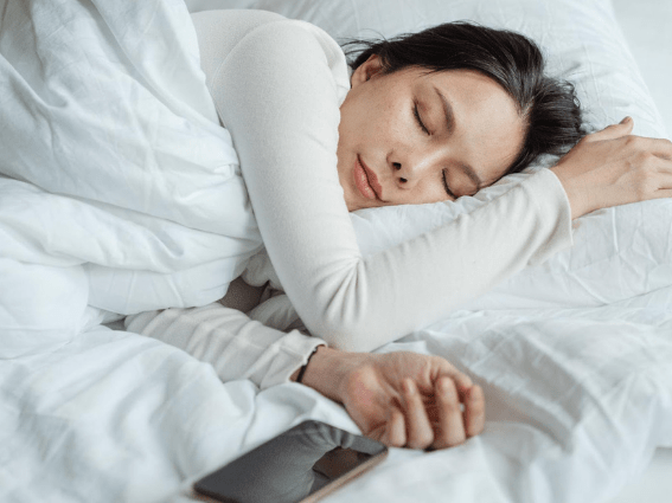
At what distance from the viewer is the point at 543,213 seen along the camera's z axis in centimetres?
87

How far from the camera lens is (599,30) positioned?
1.49m

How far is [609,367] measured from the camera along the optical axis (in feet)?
2.18

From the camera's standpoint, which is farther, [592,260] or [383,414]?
[592,260]

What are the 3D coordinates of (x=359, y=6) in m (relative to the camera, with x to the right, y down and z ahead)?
(0.05, -0.54, 1.50)

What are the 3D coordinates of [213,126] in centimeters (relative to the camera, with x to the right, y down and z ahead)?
(-16, -16, 88)

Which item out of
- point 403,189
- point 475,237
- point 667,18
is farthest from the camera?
point 667,18

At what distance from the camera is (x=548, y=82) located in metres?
1.17

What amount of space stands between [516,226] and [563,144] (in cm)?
40

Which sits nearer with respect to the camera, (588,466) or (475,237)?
(588,466)

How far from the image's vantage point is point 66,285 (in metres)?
0.82

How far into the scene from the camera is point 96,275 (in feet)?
2.87

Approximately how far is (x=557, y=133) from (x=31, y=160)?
0.82 m

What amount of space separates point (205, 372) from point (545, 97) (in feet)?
2.47

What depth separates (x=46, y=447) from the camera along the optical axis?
635 millimetres

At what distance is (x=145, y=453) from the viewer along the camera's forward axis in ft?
2.05

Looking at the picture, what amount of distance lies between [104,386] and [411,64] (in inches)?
27.3

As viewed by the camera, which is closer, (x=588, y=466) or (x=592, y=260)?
(x=588, y=466)

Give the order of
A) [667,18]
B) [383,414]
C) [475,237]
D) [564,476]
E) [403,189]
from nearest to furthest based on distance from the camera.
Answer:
[564,476] → [383,414] → [475,237] → [403,189] → [667,18]

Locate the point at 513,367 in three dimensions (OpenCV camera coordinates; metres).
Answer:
(0.19, 0.12, 0.73)

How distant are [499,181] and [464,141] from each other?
0.13m

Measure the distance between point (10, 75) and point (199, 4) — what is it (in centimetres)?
96

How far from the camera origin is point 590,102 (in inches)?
51.2
